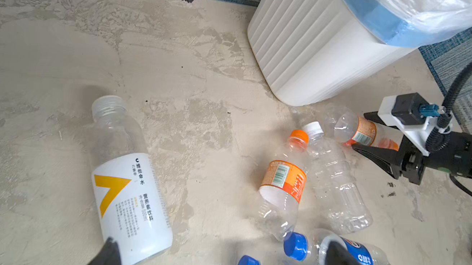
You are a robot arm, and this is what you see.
(1) sideways move needed to align with the white-labelled bottle at x=130, y=201?
Solution: Best guess: 91 mm to the left.
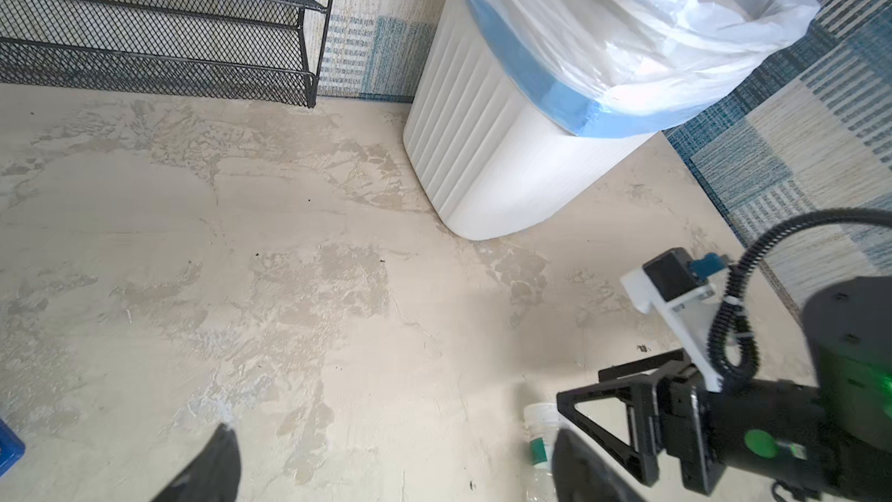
(2) sideways move needed to align with the white ribbed bin at x=483, y=144?
Solution: Best guess: 90 mm to the right.
